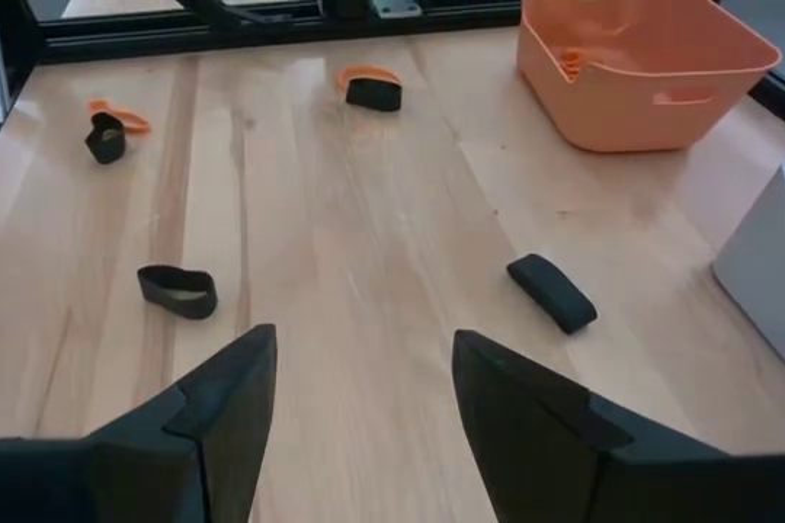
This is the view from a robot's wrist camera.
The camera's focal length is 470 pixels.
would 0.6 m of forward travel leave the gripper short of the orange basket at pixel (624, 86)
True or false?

false

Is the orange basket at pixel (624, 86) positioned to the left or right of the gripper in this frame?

I'm going with right.

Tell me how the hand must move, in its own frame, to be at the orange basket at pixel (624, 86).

Shift 0.207 m right, 0.057 m up and 0.271 m forward.

